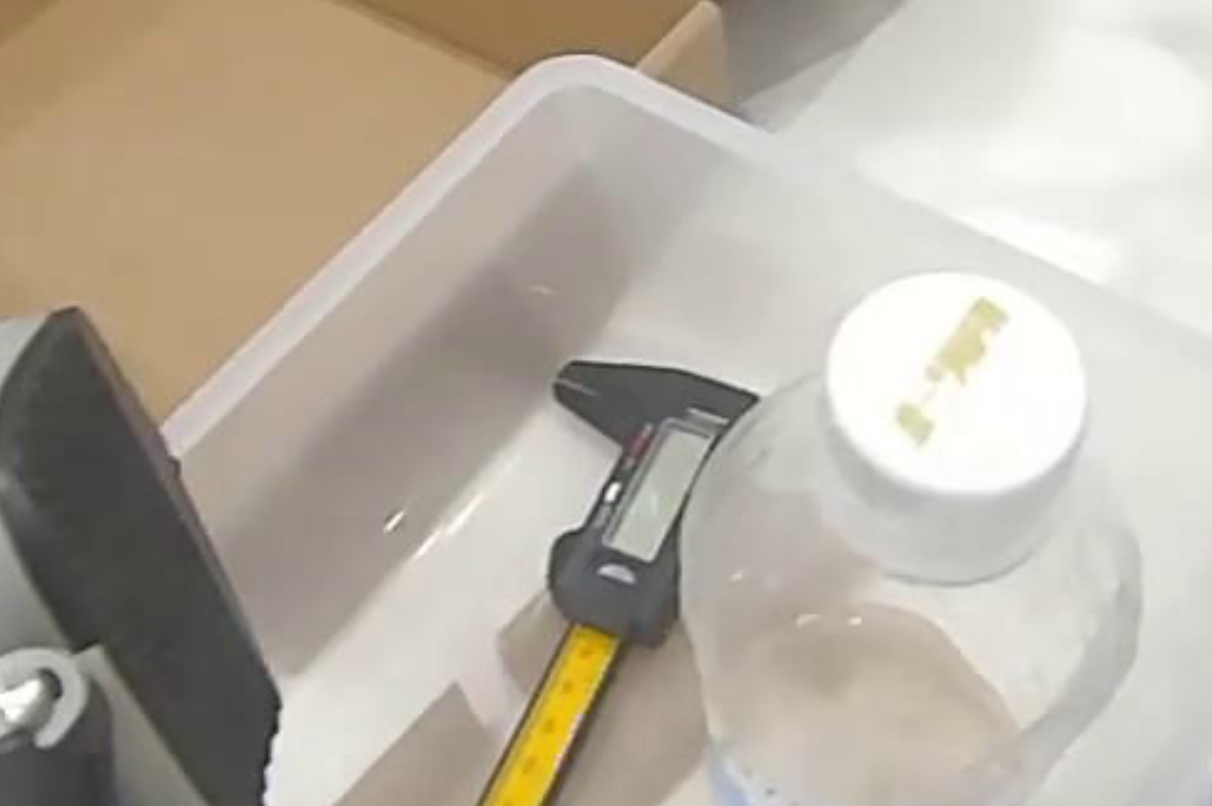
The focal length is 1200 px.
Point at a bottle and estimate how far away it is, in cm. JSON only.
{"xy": [902, 553], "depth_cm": 13.6}
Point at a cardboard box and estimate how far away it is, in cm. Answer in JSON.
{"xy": [128, 33], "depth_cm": 45.2}
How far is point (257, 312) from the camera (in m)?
0.37
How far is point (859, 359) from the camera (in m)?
0.13
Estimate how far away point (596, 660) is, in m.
0.29
